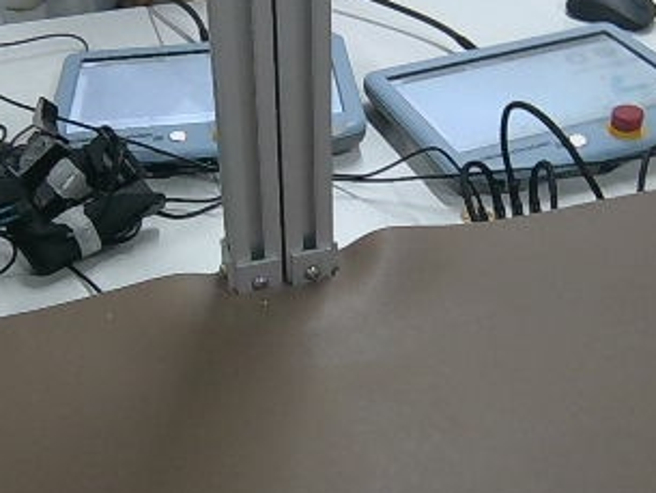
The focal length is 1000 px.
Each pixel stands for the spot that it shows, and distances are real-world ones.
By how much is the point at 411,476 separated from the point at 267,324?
0.448 feet

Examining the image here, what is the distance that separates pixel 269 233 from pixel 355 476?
6.28 inches

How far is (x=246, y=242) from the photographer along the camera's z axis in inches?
23.14

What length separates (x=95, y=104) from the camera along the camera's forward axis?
976mm

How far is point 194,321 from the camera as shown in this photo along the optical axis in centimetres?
59.0

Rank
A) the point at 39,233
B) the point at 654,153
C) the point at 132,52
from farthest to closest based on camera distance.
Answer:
1. the point at 132,52
2. the point at 654,153
3. the point at 39,233

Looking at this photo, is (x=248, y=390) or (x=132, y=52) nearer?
(x=248, y=390)

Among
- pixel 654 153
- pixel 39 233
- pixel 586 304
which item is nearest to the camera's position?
pixel 586 304

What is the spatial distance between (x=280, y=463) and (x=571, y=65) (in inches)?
25.45

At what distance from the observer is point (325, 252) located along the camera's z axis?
0.61 meters

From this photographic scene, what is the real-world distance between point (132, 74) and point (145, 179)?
23.4 cm

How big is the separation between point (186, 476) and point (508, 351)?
194mm

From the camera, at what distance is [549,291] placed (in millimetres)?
609

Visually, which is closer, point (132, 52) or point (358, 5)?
point (132, 52)

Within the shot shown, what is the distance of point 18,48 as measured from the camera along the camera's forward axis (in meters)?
1.13

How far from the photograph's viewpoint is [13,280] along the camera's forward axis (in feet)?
2.61

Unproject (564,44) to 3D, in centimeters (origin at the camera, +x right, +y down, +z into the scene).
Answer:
(24.9, -21.3, 105.0)

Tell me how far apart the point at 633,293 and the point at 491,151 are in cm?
29.2

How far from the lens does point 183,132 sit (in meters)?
0.92

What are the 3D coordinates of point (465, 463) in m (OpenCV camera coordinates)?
(0.069, 0.109, 0.502)

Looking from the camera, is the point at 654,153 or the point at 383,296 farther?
the point at 654,153

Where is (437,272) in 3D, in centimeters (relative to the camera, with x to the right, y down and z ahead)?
(6.8, 1.6, 62.3)

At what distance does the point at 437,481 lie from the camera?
49.3 centimetres
